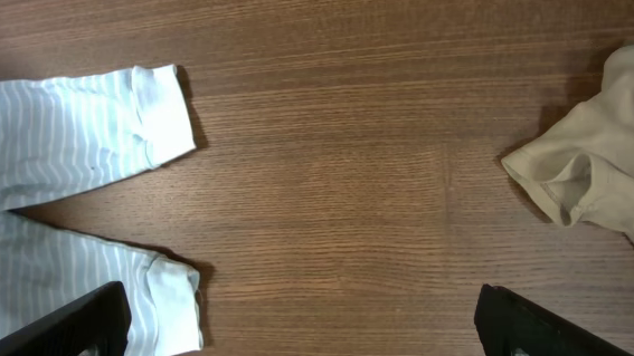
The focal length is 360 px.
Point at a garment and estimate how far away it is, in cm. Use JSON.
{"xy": [59, 135], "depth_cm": 28.3}
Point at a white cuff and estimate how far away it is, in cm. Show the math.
Position in the image: (155, 87)
Edges: (153, 70), (173, 159)
Apparent size = √((173 - 153)² + (159 - 70)²) = 91 px
True size ≈ 7.0 cm
Distance from the camera = focal length × true size / apparent size = 360 × 7.0 / 91 = 27.7 cm
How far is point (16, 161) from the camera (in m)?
0.29
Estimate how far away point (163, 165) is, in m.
0.27
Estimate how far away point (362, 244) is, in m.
0.25
